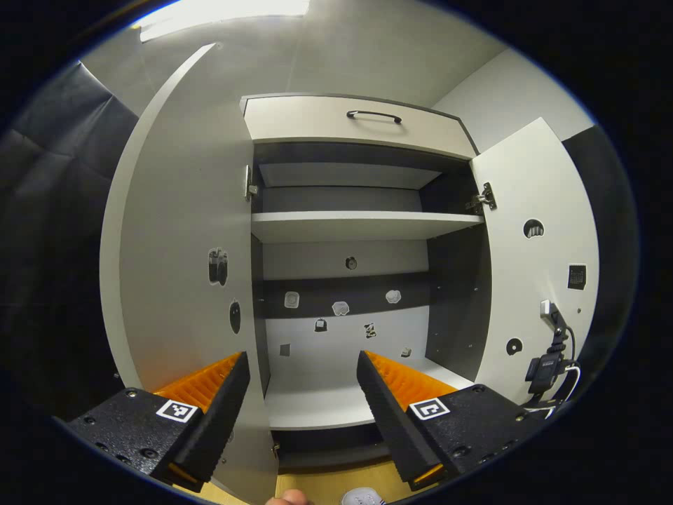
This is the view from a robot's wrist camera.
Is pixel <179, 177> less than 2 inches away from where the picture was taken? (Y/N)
N

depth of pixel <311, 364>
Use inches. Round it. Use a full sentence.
The distance from the camera to pixel <311, 364> is 22 inches.

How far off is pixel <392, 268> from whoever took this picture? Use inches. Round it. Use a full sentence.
The distance from the camera to pixel <392, 268> is 23 inches.

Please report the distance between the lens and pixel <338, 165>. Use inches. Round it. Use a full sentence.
Looking through the camera, pixel <338, 165> is about 18 inches away.

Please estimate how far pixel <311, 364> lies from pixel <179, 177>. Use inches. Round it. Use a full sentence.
A string stretched from pixel <311, 364> to pixel <179, 177> would measure 24 inches.

